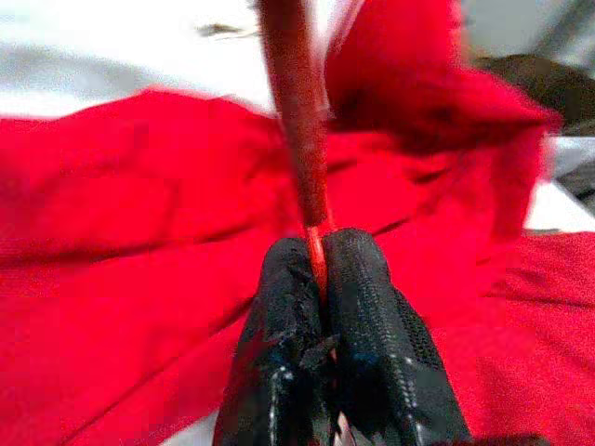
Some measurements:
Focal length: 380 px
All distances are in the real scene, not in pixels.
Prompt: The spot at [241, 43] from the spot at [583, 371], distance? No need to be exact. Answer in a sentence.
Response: My estimate is 15in.

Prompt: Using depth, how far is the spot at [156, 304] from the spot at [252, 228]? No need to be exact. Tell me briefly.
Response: Close to 3in.

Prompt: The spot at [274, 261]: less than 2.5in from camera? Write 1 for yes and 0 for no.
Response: 0

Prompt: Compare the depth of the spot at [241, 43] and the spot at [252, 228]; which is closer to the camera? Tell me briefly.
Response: The spot at [252, 228], I think.

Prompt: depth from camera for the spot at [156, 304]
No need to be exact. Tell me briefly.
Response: Looks like 6in.

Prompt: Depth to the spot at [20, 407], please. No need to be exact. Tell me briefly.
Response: Approximately 5in.

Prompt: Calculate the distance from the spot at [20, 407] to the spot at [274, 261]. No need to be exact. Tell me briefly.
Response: 5in

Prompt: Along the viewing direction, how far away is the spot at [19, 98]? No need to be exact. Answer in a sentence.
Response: That's 8in.

